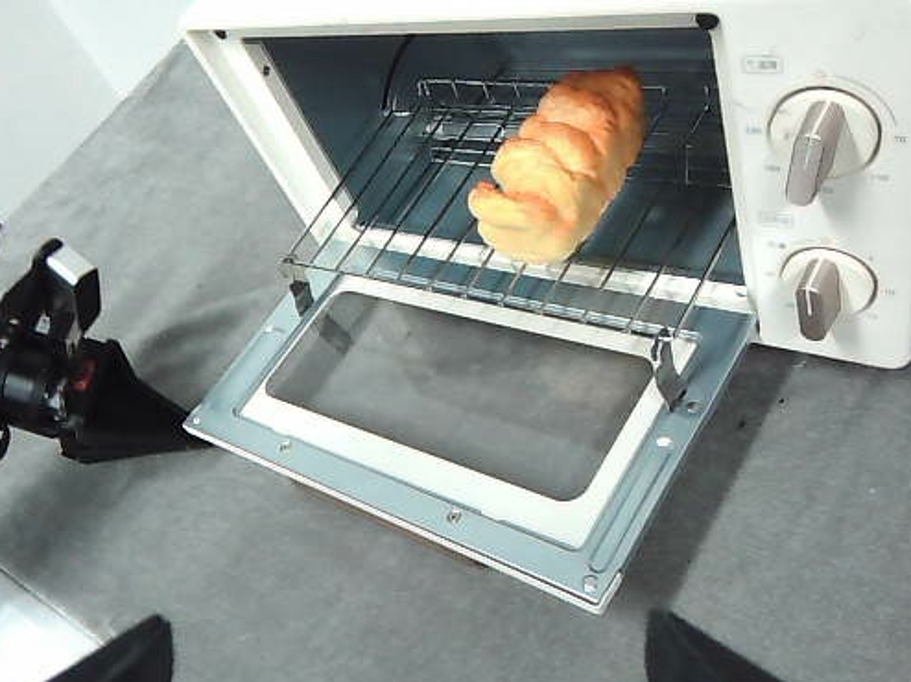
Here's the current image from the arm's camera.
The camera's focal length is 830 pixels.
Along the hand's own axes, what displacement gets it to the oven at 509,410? Move the gripper 0.06 m right, 0.08 m down and 0.34 m forward.
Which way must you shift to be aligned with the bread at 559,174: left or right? My answer: right.
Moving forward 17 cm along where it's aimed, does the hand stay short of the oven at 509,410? yes
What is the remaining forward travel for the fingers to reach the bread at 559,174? 0.30 m or so.
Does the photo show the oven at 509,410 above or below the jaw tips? In the photo, the oven at 509,410 is above the jaw tips.
